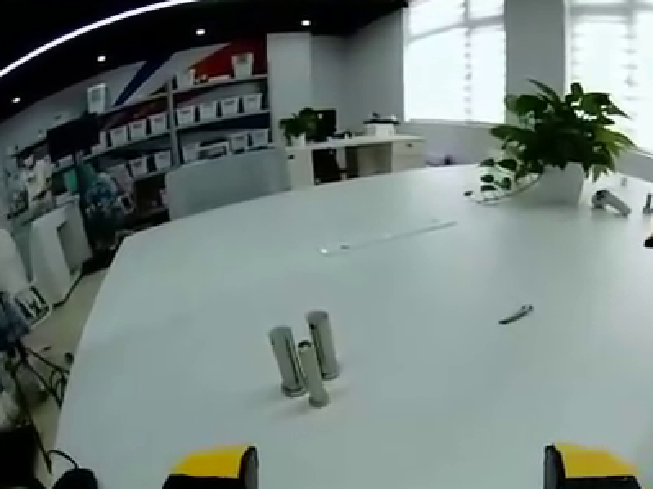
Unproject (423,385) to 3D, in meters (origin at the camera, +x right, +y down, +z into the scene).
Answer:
(0.085, 0.126, 0.283)

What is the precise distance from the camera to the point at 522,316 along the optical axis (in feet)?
1.161

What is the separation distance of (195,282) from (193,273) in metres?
0.039

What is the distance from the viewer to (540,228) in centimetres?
63.4

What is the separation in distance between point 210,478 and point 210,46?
6021mm

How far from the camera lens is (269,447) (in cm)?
24.1

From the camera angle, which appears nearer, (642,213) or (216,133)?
(642,213)

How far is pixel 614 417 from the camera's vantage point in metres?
0.189

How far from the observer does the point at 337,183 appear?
1.182m

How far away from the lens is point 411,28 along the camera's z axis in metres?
3.708

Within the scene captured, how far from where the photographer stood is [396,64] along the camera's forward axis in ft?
13.474

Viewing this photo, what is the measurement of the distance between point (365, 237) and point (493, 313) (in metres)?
0.319

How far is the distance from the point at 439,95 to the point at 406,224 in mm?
3460

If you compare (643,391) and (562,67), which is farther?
(562,67)

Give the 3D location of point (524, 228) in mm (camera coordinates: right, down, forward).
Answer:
(407, -46, 637)

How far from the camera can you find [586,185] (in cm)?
104.3

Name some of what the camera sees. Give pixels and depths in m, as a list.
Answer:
- pins [303, 357]: 0.260 m

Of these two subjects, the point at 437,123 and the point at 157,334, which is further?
the point at 437,123
